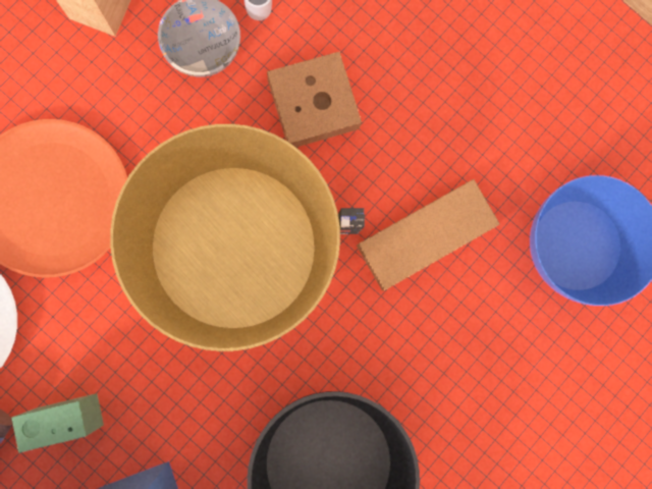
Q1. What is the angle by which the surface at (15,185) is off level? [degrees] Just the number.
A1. 0

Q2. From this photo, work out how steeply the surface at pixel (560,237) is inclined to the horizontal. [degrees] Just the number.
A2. 0

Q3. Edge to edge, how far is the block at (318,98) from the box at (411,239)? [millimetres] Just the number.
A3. 116

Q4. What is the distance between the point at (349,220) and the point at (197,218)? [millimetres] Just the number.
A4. 178

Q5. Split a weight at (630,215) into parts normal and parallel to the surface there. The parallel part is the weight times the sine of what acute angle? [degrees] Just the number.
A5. 70

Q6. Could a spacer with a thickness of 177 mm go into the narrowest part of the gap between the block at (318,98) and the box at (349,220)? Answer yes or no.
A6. No.

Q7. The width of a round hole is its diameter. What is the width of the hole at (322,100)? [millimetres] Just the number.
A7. 21

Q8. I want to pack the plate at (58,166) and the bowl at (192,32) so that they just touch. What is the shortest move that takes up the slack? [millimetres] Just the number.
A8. 111

